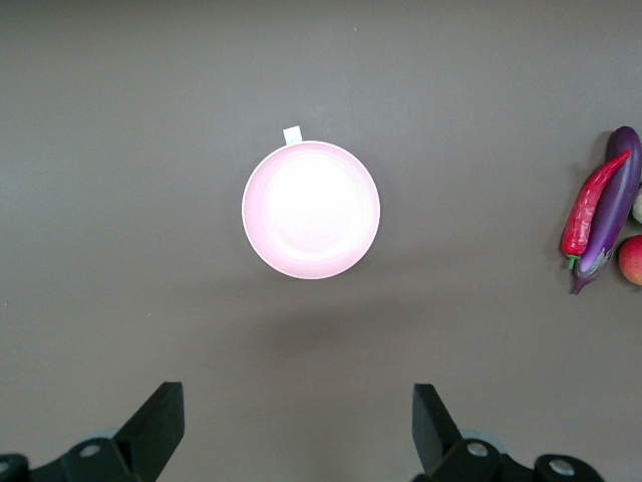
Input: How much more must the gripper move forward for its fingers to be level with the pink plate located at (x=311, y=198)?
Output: 421 mm
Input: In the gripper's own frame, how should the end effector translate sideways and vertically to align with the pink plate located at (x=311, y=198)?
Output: left: 9 mm, then up: 95 mm
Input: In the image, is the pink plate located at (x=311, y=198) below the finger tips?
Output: no
